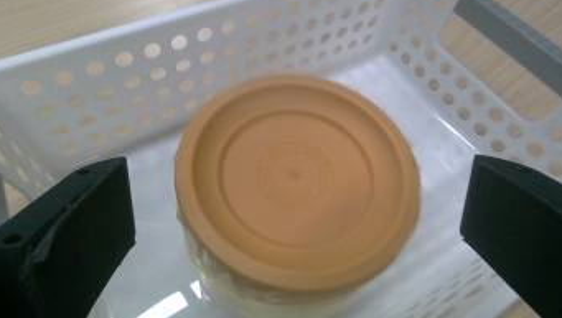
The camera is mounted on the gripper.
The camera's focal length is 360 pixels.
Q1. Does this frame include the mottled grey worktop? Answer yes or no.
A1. no

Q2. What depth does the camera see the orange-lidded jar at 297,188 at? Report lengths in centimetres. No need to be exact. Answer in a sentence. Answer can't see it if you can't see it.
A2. I'd estimate 12 cm.

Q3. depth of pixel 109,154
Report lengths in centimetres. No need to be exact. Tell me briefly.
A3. 20 cm or so.

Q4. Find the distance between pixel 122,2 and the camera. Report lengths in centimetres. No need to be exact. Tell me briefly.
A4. Somewhere near 28 cm.

